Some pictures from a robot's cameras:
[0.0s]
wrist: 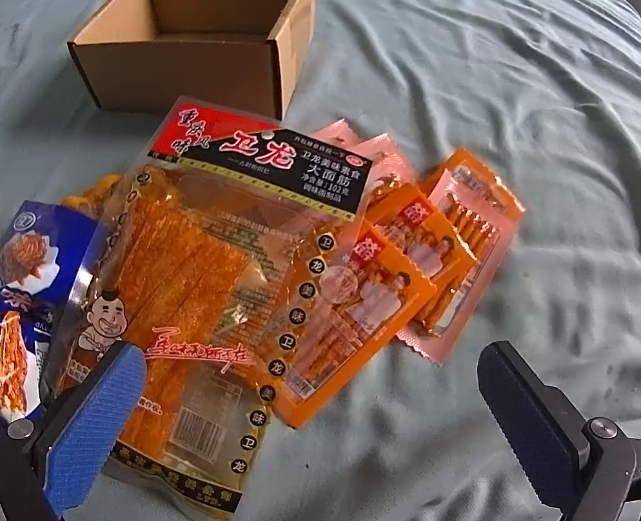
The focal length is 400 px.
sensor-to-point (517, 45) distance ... 0.363 m
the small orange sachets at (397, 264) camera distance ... 0.239 m
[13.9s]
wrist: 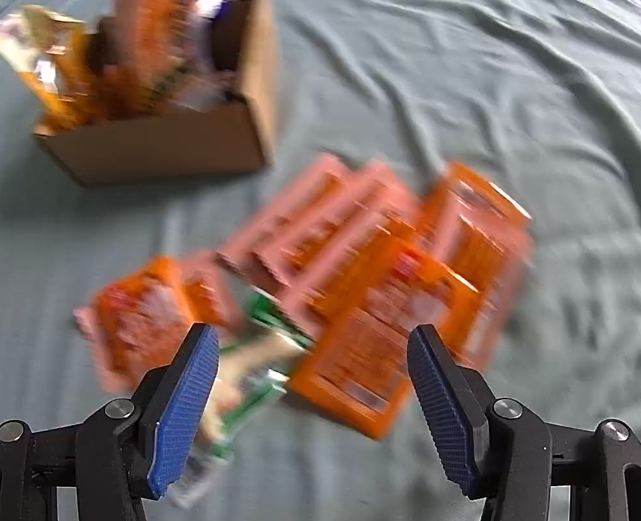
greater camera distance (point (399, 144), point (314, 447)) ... point (399, 144)
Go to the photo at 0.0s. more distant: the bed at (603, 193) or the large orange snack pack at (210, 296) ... the bed
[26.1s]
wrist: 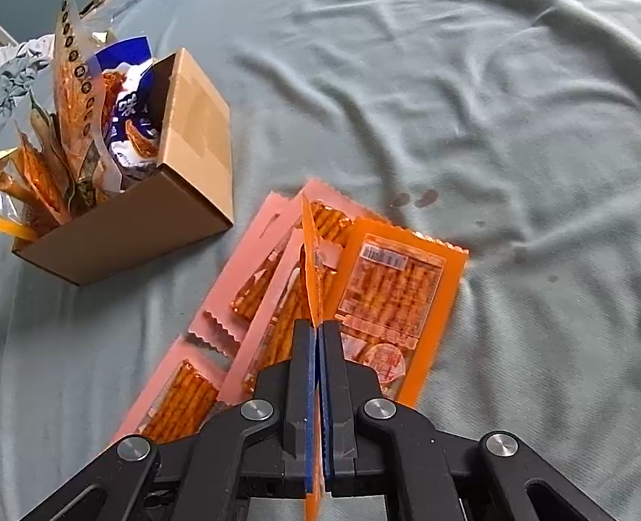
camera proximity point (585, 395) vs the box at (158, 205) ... point (585, 395)
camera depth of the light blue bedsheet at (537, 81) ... 0.218 m
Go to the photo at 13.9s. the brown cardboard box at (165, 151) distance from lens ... 0.270 m
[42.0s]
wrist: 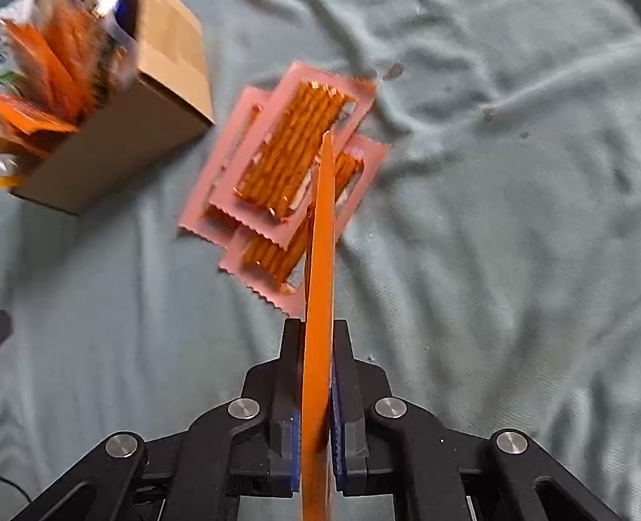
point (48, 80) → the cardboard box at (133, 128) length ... 0.088 m
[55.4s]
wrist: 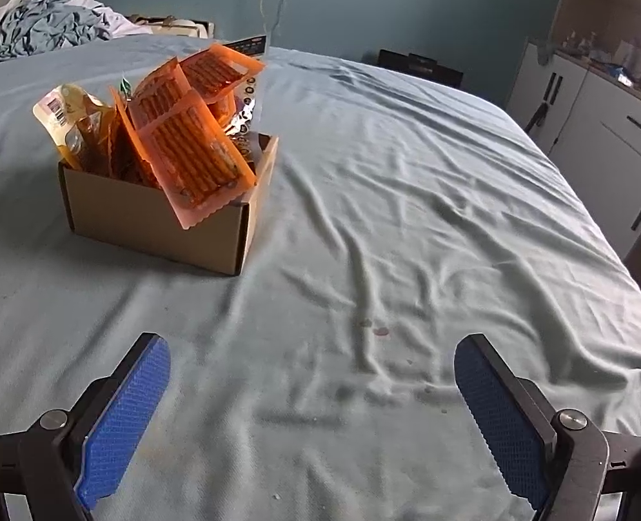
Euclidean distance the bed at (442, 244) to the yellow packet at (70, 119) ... 0.397 m
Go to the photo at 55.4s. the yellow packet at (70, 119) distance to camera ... 0.274 m
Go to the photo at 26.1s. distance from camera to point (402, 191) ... 0.232 m
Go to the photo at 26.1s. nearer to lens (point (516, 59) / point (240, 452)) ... point (240, 452)
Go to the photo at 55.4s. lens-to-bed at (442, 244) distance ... 0.433 m
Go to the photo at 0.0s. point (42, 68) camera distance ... 0.381 m
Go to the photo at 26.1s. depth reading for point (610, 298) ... 0.160 m
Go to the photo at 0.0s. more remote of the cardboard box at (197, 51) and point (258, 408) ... the cardboard box at (197, 51)
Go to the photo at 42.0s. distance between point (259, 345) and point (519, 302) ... 0.142 m
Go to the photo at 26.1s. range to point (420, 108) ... 0.249 m
